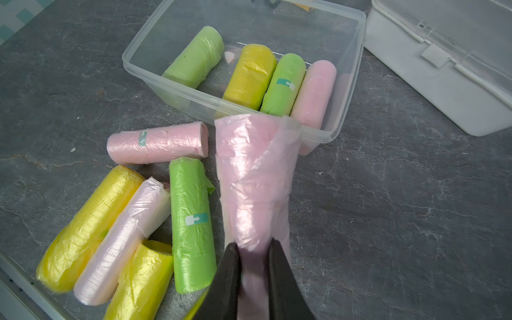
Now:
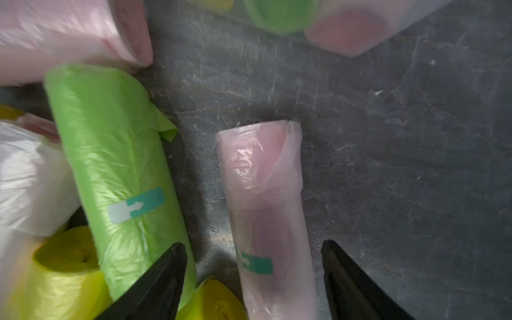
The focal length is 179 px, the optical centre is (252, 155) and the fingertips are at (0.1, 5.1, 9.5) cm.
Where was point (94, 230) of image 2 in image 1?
[174, 229]
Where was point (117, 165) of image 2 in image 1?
[192, 198]
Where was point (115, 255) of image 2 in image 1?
[183, 241]
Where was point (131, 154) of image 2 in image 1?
[198, 194]
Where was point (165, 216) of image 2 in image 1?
[207, 228]
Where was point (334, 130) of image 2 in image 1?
[298, 191]
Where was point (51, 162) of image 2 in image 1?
[162, 197]
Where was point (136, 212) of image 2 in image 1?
[196, 222]
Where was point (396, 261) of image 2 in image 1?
[347, 280]
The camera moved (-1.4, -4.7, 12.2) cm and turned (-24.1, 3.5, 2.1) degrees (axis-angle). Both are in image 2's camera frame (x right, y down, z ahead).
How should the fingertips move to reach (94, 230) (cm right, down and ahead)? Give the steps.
Same point in image 1: (174, 229)
Lens distortion: small
Without the rotation = (174, 229) rotated by (24.1, -3.5, -2.1) degrees = (169, 154)
Disparity in y = 154 − 230 = -76 px
Pixels from centre = 154 − 155 = -1 px
Depth = (focal length × move down − pixels from centre × move ahead) / disparity = (179 × (-4.7) − (-1) × 12.2) / (-76) = (-841.3 − (-12.2)) / (-76) = -829.1 / (-76) = 10.9 cm
Right of the camera ≈ -9.6 cm
Down from the camera ≈ 4.3 cm
Offset = (right, down, depth) − fingertips = (-9.6, 4.3, 10.9) − (0.1, 5.1, 9.5) = (-9.7, -0.8, 1.4) cm
Between the fingers? no
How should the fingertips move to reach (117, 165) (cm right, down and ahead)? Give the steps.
Same point in image 1: (192, 198)
Lens distortion: small
Without the rotation = (192, 198) rotated by (24.1, -3.5, -2.1) degrees = (181, 124)
Disparity in x = 181 − 117 = 64 px
Pixels from centre = 181 − 252 = -71 px
Depth = (focal length × move right − pixels from centre × move ahead) / disparity = (179 × (-1.4) − (-71) × 12.2) / 64 = (-250.6 − (-866.2)) / 64 = 615.6 / 64 = 9.6 cm
Right of the camera = (x − centre x) × depth / focal length = (117 − 252) × 9.6 / 179 = -7.2 cm
Down from the camera = (y − centre y) × depth / focal length = (165 − 155) × 9.6 / 179 = 0.5 cm
Offset = (right, down, depth) − fingertips = (-7.2, 0.5, 9.6) − (0.1, 5.1, 9.5) = (-7.3, -4.6, 0.1) cm
Between the fingers? no
